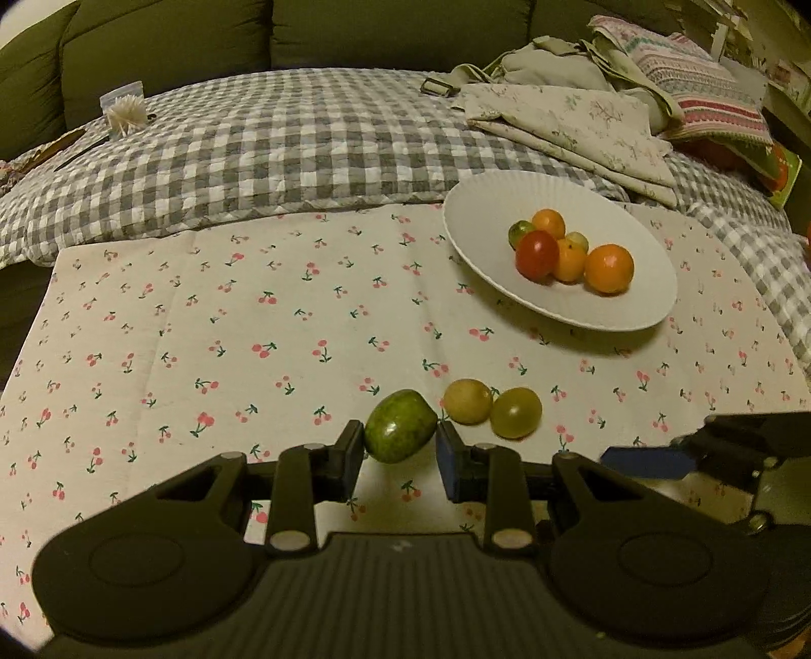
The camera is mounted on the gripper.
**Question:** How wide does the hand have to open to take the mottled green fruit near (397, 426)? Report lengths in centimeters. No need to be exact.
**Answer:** 3 cm.

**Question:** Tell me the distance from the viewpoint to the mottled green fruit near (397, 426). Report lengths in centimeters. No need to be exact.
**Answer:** 14 cm.

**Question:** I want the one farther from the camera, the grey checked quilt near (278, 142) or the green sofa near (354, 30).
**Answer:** The green sofa.

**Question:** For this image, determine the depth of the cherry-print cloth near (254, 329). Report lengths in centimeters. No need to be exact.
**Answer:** 26 cm.

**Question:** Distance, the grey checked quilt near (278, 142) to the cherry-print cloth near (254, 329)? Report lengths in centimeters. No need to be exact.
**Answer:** 21 cm.

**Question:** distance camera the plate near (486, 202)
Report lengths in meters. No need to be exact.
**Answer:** 0.32 m.

